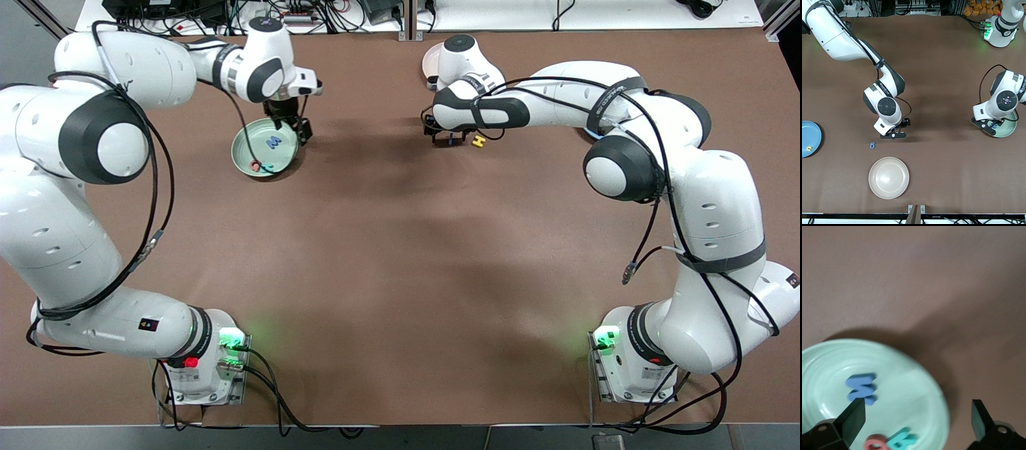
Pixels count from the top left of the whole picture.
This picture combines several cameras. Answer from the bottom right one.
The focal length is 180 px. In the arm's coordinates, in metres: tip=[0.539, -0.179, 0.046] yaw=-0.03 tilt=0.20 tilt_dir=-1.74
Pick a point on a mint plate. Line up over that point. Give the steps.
Mint plate: pixel (807, 380)
Spot straight below the gripper: (922, 382)
Gap right in the image: about -0.139 m
Gap up in the image: about 0.001 m
Image right, in the arm's axes = (cos(yaw), sin(yaw)) = (cos(-0.03), sin(-0.03)) = (1.000, -0.030)
Image up, in the arm's axes = (-sin(yaw), cos(yaw)) = (0.030, 1.000)
Move = gap right * image right + gap up * image up = -0.139 * (1.000, -0.030) + 0.001 * (0.030, 1.000) = (-0.139, 0.005) m
Goal = tip + move = (0.539, -0.179) + (-0.139, 0.005) = (0.400, -0.174) m
Distance to move = sqrt((-0.139)^2 + 0.005^2) = 0.139 m
Lined up already (within 0.02 m)? 0.139 >= 0.02, so no
